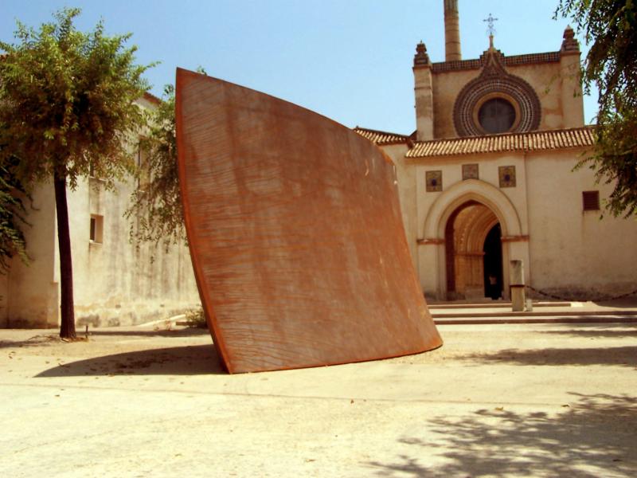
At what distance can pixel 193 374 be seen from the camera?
7.55m

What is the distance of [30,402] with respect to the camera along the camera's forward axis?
5789 mm

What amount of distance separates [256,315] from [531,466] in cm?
424

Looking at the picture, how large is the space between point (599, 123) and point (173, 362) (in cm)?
620

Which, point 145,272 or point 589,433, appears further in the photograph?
point 145,272

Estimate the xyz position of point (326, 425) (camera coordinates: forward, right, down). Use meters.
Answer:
(4.70, 0.06, 1.30)

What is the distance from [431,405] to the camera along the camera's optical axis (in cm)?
545

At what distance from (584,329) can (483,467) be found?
11.6 meters

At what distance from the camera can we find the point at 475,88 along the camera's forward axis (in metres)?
33.7

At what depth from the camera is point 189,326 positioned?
16.7 m

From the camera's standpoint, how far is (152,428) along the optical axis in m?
4.62

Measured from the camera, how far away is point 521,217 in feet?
80.9

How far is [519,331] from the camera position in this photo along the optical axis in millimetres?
14406

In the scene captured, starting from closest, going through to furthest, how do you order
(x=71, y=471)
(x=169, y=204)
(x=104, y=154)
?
(x=71, y=471) < (x=104, y=154) < (x=169, y=204)

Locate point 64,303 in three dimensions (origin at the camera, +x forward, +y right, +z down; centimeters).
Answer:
(1219, -459, 116)

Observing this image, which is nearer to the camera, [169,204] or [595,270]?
[169,204]

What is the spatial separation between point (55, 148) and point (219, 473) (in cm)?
957

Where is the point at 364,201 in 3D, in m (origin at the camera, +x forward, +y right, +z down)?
(9.23, 0.63, -0.52)

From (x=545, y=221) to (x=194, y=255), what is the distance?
779 inches

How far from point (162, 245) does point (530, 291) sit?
13.0 meters

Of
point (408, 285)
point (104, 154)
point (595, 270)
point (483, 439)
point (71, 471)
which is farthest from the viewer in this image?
point (595, 270)

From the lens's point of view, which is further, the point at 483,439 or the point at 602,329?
the point at 602,329

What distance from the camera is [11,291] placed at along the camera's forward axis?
53.4 feet
